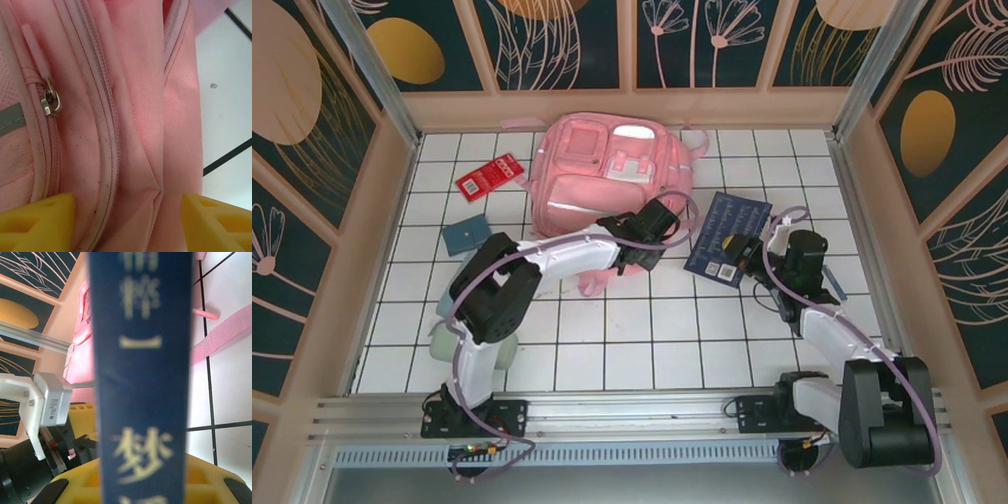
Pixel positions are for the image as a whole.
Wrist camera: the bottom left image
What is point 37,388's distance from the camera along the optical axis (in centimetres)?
19.0

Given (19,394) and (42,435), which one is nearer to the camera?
(19,394)

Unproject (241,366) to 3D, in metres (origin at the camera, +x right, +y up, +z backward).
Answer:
(0.112, 0.012, -0.194)

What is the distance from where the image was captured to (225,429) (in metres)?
0.192

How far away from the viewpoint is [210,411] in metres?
0.212

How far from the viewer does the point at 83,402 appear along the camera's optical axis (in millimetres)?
301

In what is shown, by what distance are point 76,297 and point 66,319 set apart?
0.434 feet

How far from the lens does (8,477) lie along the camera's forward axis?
0.198m

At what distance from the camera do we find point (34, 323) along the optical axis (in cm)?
82.7

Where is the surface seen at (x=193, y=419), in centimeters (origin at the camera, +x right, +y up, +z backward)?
(7.6, -4.7, -22.9)

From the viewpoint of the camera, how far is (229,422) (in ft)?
0.624

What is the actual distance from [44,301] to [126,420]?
75.9 centimetres

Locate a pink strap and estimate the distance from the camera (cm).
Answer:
(235, 325), 21.1 cm

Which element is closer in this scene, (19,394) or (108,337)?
(108,337)

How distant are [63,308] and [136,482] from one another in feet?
2.496

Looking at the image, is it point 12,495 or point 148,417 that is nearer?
point 148,417

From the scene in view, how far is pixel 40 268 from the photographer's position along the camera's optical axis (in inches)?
23.04

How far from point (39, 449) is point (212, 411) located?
17.7 centimetres
